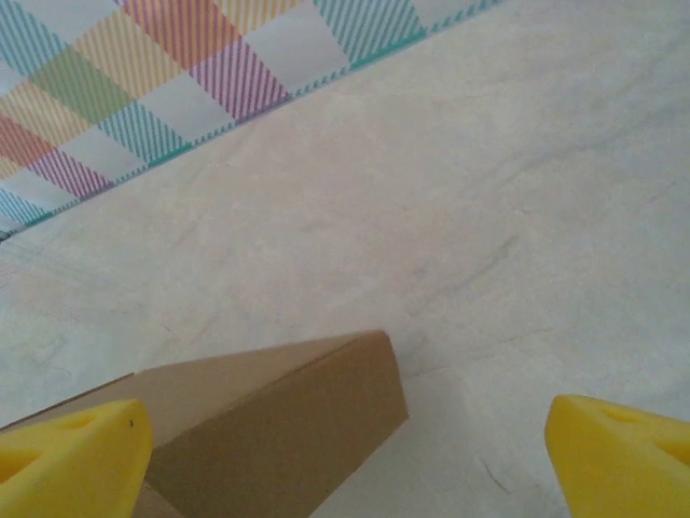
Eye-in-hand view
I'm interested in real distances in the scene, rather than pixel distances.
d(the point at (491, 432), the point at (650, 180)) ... 0.189 m.
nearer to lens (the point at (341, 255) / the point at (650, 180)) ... The point at (650, 180).
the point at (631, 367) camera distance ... 0.235 m.
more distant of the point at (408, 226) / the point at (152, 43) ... The point at (152, 43).
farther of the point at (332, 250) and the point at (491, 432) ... The point at (332, 250).
